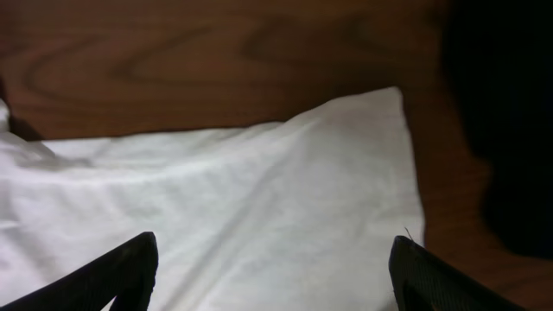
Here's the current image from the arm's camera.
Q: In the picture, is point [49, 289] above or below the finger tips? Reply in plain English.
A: In the picture, point [49, 289] is below the finger tips.
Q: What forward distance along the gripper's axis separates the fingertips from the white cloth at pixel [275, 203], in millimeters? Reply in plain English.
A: The white cloth at pixel [275, 203] lies ahead of the gripper tips, along the gripper axis, by 132 mm.
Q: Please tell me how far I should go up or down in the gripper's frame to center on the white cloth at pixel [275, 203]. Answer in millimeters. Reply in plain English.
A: The gripper's vertical error to the white cloth at pixel [275, 203], expressed in its own frame, is 69 mm down.
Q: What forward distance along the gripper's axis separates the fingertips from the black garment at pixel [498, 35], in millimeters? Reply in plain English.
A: The black garment at pixel [498, 35] lies ahead of the gripper tips, along the gripper axis, by 161 mm.
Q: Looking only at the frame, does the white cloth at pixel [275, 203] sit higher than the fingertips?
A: Yes.
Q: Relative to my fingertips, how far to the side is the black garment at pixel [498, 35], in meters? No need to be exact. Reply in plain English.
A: Measured sideways from the fingers, the position of the black garment at pixel [498, 35] is 0.17 m to the right.
